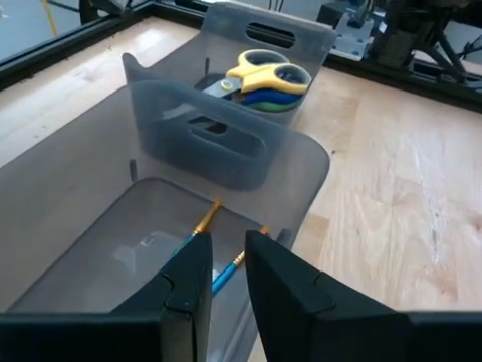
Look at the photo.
- i need the depth for the blue shaft at pixel [225, 276]
No need to be exact. Reply in plain English.
- From where the picture was taken, the blue shaft at pixel [225, 276] is about 21 cm away.
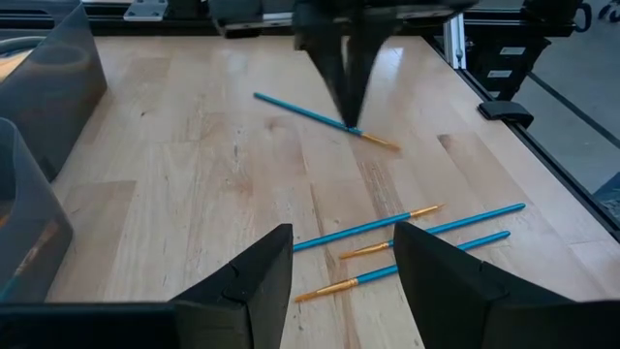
- i need the depth for the blue shaft at pixel [388, 270]
No need to be exact. Reply in plain English.
- From where the picture was taken, the blue shaft at pixel [388, 270] is about 21 cm away.
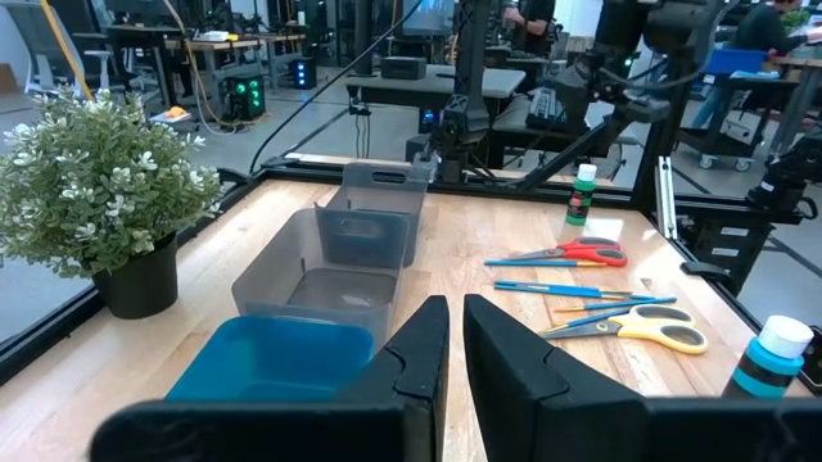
- i need the depth for the white cap at pixel [786, 335]
No need to be exact. Reply in plain English.
- From where the picture was taken, the white cap at pixel [786, 335] is about 31 cm away.
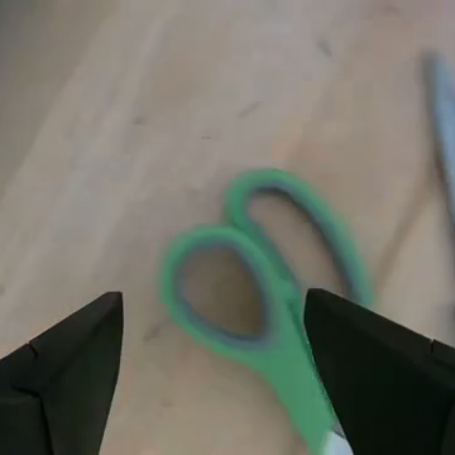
- i need the depth for the green scissors at pixel [273, 351]
No need to be exact. Reply in plain English.
- From where the picture was taken, the green scissors at pixel [273, 351] is about 14 cm away.
